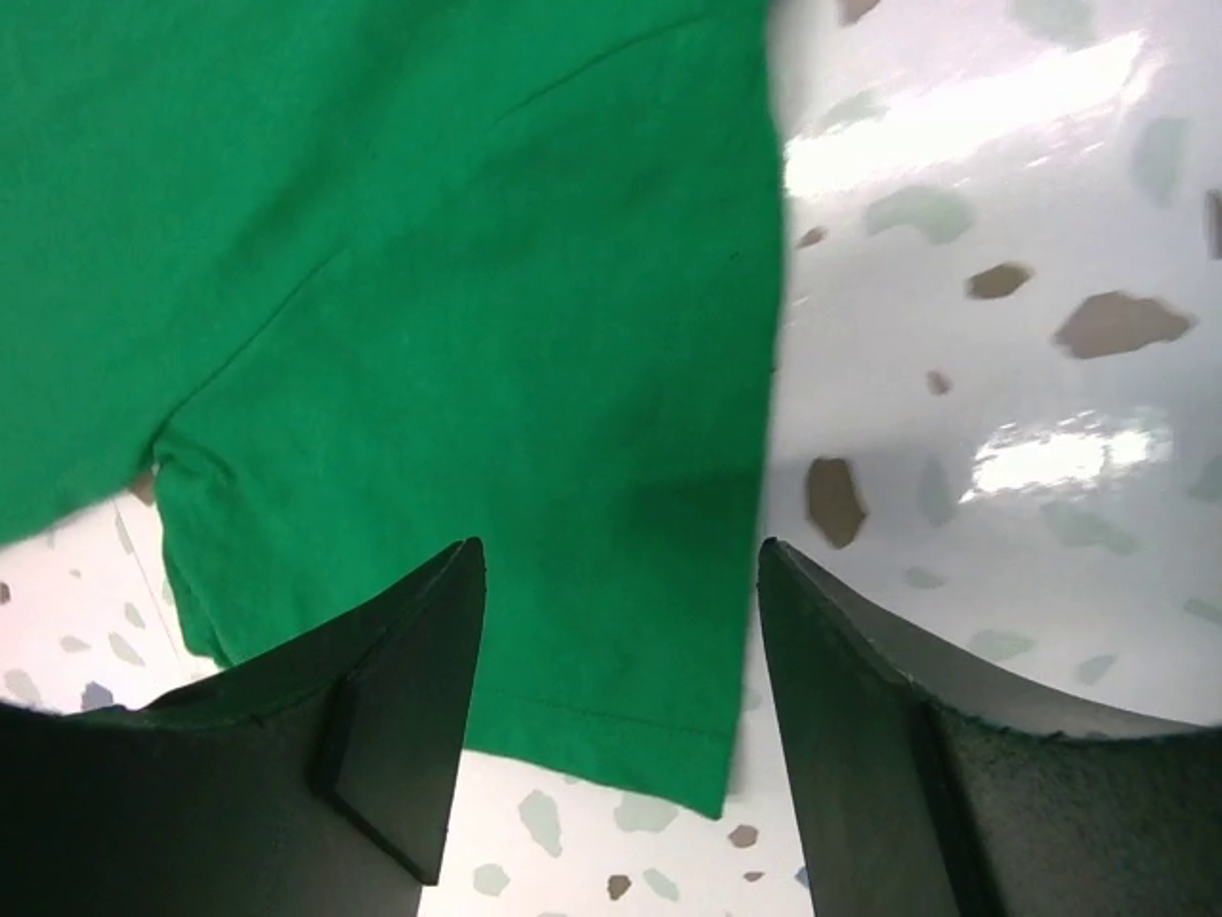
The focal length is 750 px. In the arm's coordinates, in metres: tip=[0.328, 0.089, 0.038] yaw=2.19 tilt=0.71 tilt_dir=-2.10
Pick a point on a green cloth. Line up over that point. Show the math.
Green cloth: at (413, 276)
Going straight down, the gripper lands at: (659, 522)
Error right in the picture ≈ -0.058 m
Error up in the picture ≈ 0.055 m
Picture right, in the arm's axes = (cos(yaw), sin(yaw)) = (cos(2.19), sin(2.19)) = (-0.580, 0.814)
Picture up, in the arm's axes = (-sin(yaw), cos(yaw)) = (-0.814, -0.580)
Move = error right × picture right + error up × picture up = -0.058 × (-0.580, 0.814) + 0.055 × (-0.814, -0.580) = (-0.011, -0.079) m
New position = tip + move = (0.328, 0.089) + (-0.011, -0.079) = (0.317, 0.010) m
Distance to move = √((-0.011)² + (-0.079)²) = 0.080 m
Lined up before moving (within 0.02 m)? 0.080 ≥ 0.02, so no
